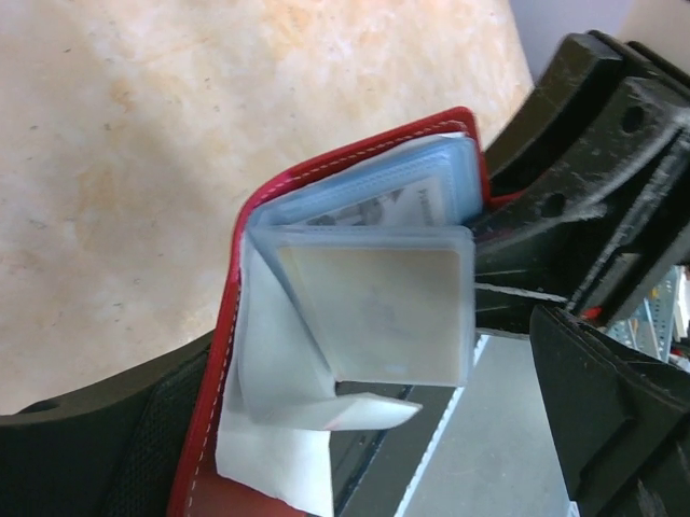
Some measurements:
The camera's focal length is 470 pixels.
Does the red cover near (228, 494) lie left or right of the jaws?
Left
